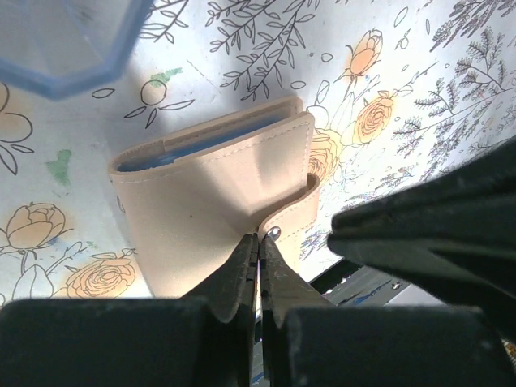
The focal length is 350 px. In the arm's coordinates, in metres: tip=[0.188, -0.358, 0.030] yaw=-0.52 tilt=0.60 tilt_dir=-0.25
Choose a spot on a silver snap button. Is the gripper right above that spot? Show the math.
Silver snap button: at (276, 231)
Where the gripper would land: (233, 214)
Offset right in the picture: about 0.010 m
Offset up in the picture: about 0.001 m
Picture right, in the arm's axes = (cos(yaw), sin(yaw)) = (cos(-0.52), sin(-0.52)) = (0.868, -0.497)
Picture up, in the arm's axes = (-sin(yaw), cos(yaw)) = (0.497, 0.868)
Move = offset right * picture right + offset up * picture up = 0.010 * (0.868, -0.497) + 0.001 * (0.497, 0.868) = (0.009, -0.004) m
New position = tip + move = (0.188, -0.358) + (0.009, -0.004) = (0.197, -0.362) m
Length of the move = sqrt(0.009^2 + (-0.004)^2) = 0.010 m
Lined up (within 0.02 m)? 0.010 < 0.02, so yes
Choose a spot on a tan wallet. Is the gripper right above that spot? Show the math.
Tan wallet: at (206, 195)
Where the gripper would land: (233, 214)
Offset right in the picture: about -0.017 m
Offset up in the picture: about 0.032 m
Picture right, in the arm's axes = (cos(yaw), sin(yaw)) = (cos(-0.52), sin(-0.52)) = (0.868, -0.497)
Picture up, in the arm's axes = (-sin(yaw), cos(yaw)) = (0.497, 0.868)
Move = offset right * picture right + offset up * picture up = -0.017 * (0.868, -0.497) + 0.032 * (0.497, 0.868) = (0.001, 0.036) m
New position = tip + move = (0.188, -0.358) + (0.001, 0.036) = (0.189, -0.322) m
Length of the move = sqrt(0.001^2 + 0.036^2) = 0.036 m
Lined up (within 0.02 m)? 0.036 >= 0.02, so no
